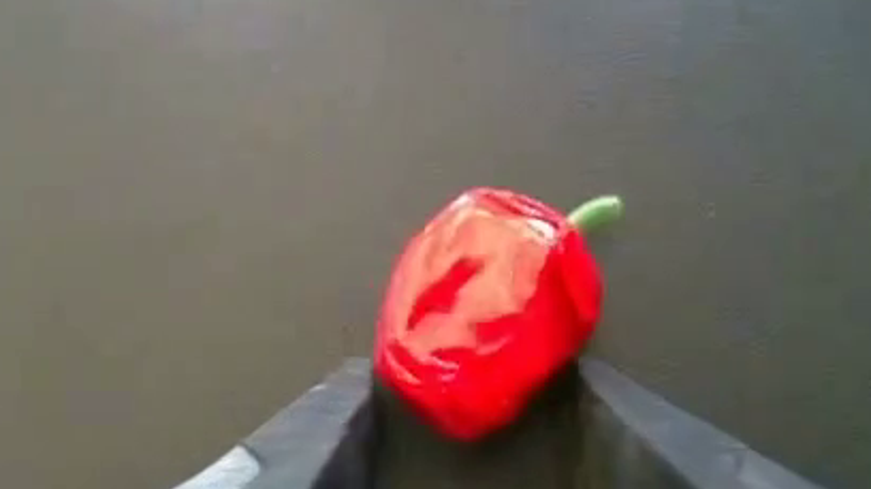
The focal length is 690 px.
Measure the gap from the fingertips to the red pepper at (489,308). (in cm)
Approx. 2.1 centimetres.
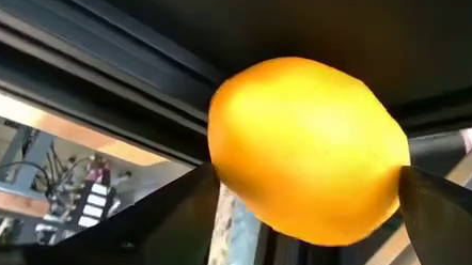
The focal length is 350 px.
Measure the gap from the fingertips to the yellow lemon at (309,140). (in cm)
Approx. 1.6 centimetres.
